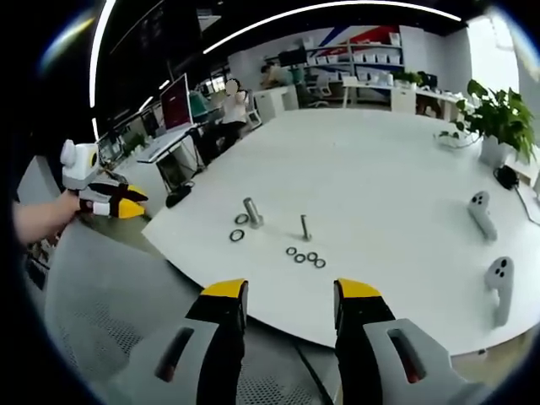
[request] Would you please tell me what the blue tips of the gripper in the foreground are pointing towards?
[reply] The gripper's tips are actually yellow, and they point towards the table with the small metal parts.
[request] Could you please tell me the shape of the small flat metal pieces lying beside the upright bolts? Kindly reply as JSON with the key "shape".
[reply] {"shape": "ring"}
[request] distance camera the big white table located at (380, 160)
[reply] 18.6 inches.
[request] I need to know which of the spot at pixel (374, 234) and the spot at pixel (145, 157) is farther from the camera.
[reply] The spot at pixel (145, 157).
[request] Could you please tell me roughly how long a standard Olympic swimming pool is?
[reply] 50 metres
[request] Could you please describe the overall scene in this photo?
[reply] This is a wide-angle view of an office or lab, with a gripper's two jaws in the foreground facing a large tabletop. Small metal hardware, two handheld controllers and a potted plant are on the table. Desks, shelves and a seated person can be seen in the background, and a hand holds another gripper at the left.
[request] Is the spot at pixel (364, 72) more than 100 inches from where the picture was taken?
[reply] Yes.
